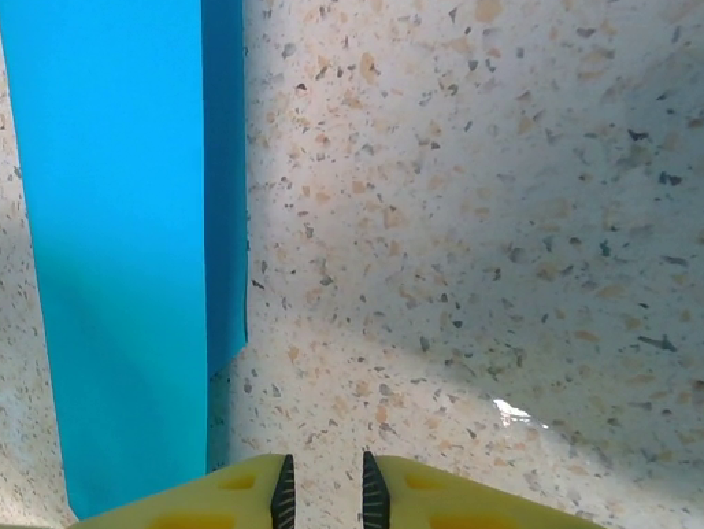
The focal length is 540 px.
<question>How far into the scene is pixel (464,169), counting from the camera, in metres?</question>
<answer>0.101 metres</answer>
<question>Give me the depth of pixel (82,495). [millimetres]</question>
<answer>189 millimetres</answer>
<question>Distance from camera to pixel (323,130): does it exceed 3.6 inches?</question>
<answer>yes</answer>
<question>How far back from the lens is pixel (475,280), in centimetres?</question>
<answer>10.5 centimetres</answer>
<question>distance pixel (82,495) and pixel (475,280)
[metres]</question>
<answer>0.171 metres</answer>
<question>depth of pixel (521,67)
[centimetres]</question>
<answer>9.2 centimetres</answer>
